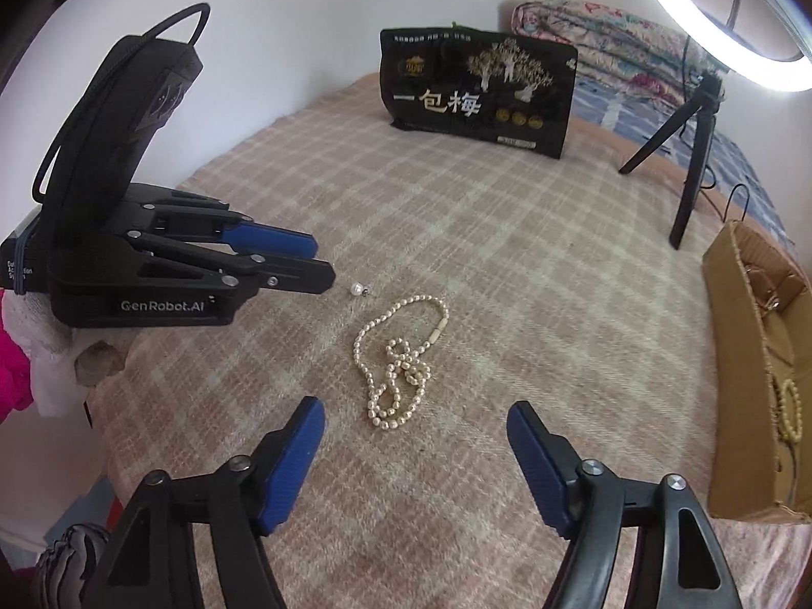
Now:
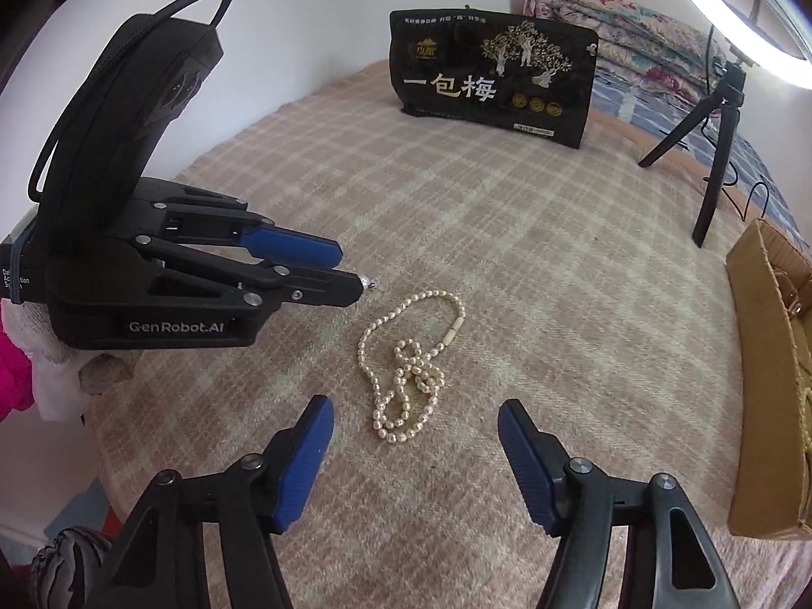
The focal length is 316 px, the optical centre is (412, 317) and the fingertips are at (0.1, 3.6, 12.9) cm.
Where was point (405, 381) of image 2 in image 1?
[396, 375]
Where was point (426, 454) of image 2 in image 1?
[415, 439]
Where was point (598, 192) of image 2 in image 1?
[576, 201]
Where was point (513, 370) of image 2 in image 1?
[492, 365]
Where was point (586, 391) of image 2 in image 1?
[559, 383]
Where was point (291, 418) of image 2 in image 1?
[288, 415]
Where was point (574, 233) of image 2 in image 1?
[551, 240]
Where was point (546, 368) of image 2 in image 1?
[522, 363]
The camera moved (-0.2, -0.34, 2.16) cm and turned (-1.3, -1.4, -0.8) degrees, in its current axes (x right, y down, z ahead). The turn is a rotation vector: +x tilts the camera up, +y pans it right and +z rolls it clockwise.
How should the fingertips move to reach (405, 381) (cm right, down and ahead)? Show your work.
In image 1: (396, 375)
Lens distortion: small
With the camera's turn undone = (396, 375) rotated by (1.3, 1.4, 0.8) degrees = (403, 367)
Disparity in y = 367 - 381 = -14 px
Pixels from centre = 367 - 317 = 50 px
Depth = (focal length × move down - pixels from centre × move ahead) / disparity = (316 × (-0.34) - 50 × 2.16) / (-14) = (-107.44 - 108) / (-14) = -215.44 / (-14) = 15.4 cm
Right of the camera = (x - centre x) × depth / focal length = (405 - 412) × 15.4 / 316 = -0.3 cm
Down from the camera = (y - centre y) × depth / focal length = (381 - 317) × 15.4 / 316 = 3.1 cm
From the fingertips = (right, down, depth) - fingertips = (-0.3, 3.1, 15.4) - (0.1, 3.6, 12.9) = (-0.4, -0.5, 2.5) cm
Between the fingers? no
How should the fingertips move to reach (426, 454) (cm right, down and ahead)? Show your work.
In image 1: (415, 439)
Lens distortion: too large to triangulate
Estimated depth ≈ 13.9 cm
Right of the camera ≈ 0.7 cm
Down from the camera ≈ 6.4 cm
From the fingertips = (right, down, depth) - fingertips = (0.7, 6.4, 13.9) - (0.1, 3.6, 12.9) = (0.6, 2.8, 1.0) cm
Between the fingers? no
